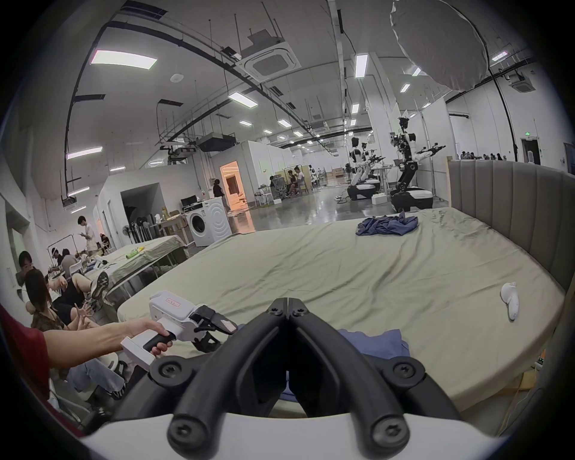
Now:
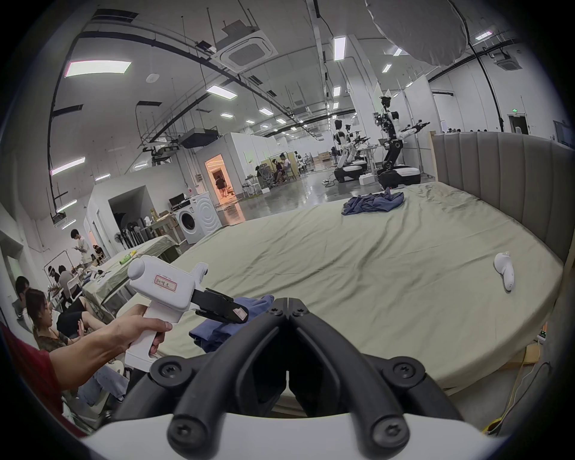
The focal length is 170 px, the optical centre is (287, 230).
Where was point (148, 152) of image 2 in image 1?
[165, 150]
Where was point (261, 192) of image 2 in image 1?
[273, 202]
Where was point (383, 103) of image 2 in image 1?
[401, 124]
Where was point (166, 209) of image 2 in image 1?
[177, 209]
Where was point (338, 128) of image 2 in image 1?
[354, 146]
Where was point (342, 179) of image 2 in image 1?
[355, 197]
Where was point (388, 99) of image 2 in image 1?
[406, 120]
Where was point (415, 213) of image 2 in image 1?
[428, 238]
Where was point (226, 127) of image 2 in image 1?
[244, 135]
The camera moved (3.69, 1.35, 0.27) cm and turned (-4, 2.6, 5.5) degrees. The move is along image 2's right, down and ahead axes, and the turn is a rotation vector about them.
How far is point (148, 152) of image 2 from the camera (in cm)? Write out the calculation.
Match in image 1: (165, 150)
Lens distortion: too large to triangulate
Depth ~ 527.5 cm
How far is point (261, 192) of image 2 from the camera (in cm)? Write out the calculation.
Match in image 1: (273, 202)
Lens distortion: small
Corrected for the turn = (273, 202) rotated by (4, -2.6, -5.5) degrees = (262, 191)
Disparity in x = 262 - 261 = 1 px, too small to triangulate
Depth ~ 666.9 cm
